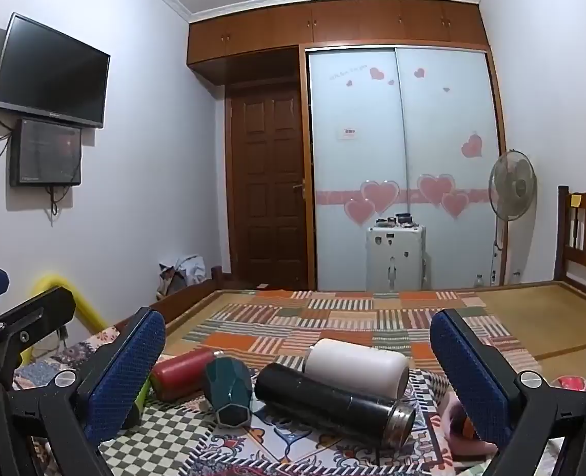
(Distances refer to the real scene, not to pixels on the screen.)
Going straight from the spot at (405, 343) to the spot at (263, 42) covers 2.41 m.
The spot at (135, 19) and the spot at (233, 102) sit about 1.50 m from each other.
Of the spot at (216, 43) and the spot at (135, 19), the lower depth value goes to the spot at (135, 19).
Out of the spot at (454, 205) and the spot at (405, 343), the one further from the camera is the spot at (454, 205).
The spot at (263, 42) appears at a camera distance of 2.23 m.
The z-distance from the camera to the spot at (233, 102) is 3.02 m.
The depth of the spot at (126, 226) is 1.79 m.
